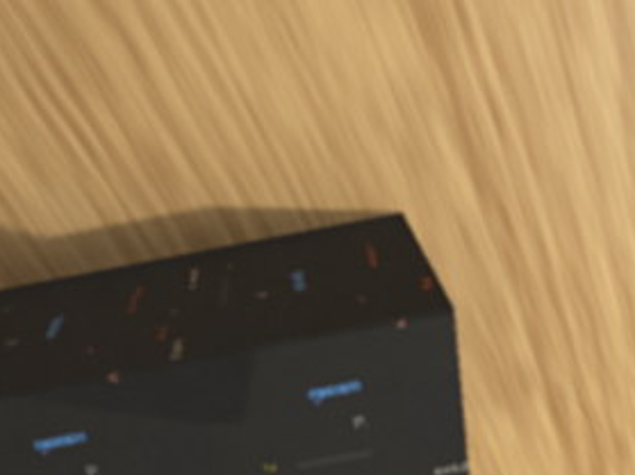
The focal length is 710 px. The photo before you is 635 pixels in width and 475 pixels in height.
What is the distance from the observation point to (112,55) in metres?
0.18

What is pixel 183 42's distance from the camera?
18.2cm

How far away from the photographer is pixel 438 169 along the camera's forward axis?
19.7cm

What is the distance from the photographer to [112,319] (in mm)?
167

